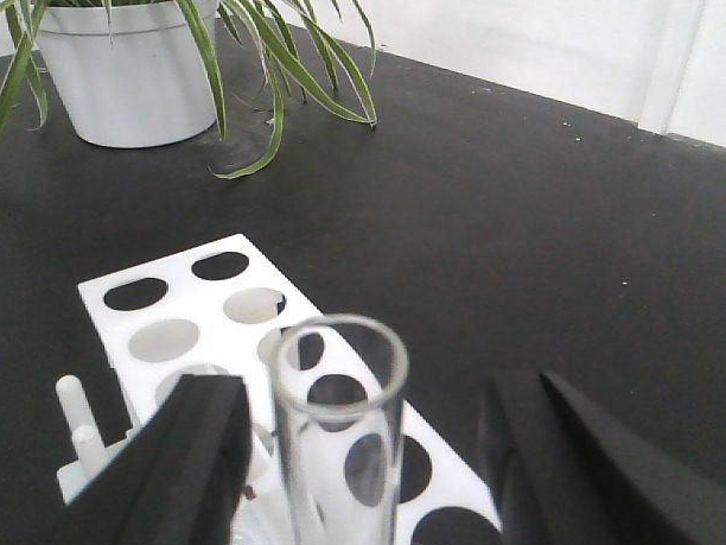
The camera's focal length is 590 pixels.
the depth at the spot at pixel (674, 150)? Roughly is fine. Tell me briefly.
Approximately 579 millimetres.
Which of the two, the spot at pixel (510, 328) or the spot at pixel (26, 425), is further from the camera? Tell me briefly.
That's the spot at pixel (510, 328).
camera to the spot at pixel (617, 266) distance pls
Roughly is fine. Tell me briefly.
The depth is 415 millimetres.
